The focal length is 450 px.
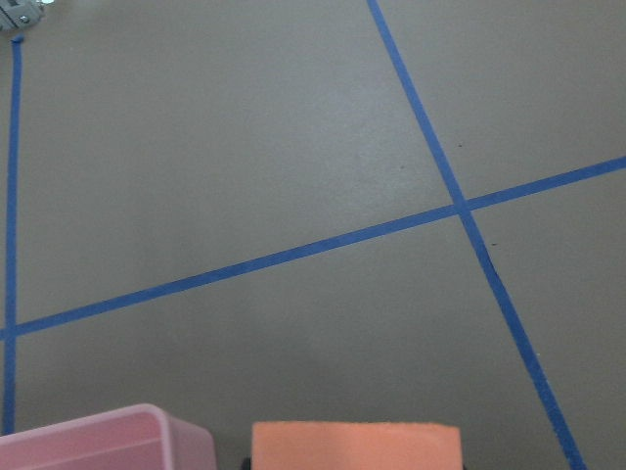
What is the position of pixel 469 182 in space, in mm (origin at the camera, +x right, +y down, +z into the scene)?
(134, -43, 385)

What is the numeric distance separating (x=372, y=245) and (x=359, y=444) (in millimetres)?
242

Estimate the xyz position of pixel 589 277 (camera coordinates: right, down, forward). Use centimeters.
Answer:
(20.9, 3.4, 34.2)

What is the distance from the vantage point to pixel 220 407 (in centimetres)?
33.8

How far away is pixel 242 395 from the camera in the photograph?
1.115 ft

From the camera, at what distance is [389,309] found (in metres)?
0.35

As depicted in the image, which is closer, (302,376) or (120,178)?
(302,376)

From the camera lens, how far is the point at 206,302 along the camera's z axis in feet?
1.22

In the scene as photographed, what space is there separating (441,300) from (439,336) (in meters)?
0.03

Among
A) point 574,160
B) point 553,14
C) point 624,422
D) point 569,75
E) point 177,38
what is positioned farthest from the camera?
point 177,38

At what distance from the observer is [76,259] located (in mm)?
402

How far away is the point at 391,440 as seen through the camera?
0.465ft

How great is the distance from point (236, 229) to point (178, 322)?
0.09 m

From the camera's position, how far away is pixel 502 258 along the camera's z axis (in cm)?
35.6

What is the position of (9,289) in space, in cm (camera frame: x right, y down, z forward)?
(-26.9, 5.0, 39.9)

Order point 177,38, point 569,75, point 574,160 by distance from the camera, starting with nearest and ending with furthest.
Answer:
point 574,160, point 569,75, point 177,38

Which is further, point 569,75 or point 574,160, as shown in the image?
point 569,75

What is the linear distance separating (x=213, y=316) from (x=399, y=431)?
9.75 inches

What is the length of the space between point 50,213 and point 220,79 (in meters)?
0.21

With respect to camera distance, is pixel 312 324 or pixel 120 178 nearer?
pixel 312 324

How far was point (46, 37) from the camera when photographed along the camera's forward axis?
52.2 centimetres

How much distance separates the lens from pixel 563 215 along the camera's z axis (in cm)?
36.3

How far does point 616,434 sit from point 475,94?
29.3cm
